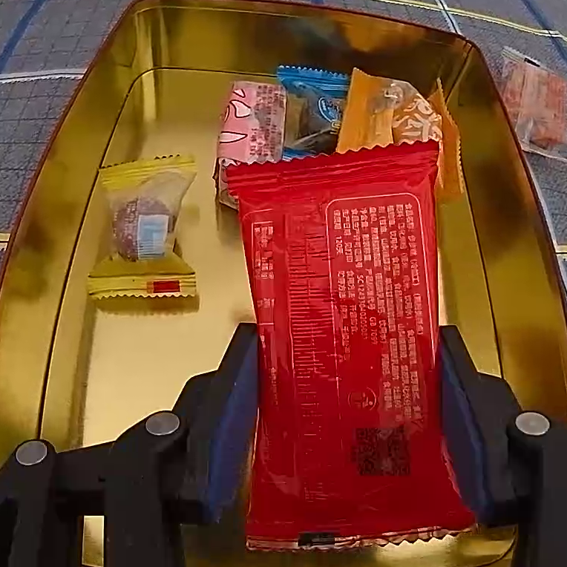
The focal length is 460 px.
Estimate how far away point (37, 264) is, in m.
0.127
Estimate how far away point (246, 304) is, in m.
0.170
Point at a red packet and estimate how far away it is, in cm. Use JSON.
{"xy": [341, 249], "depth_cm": 11.9}
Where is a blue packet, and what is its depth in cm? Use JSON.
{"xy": [316, 96], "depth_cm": 20.6}
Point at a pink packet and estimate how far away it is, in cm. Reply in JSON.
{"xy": [254, 112], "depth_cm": 18.0}
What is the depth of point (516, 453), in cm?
7.2
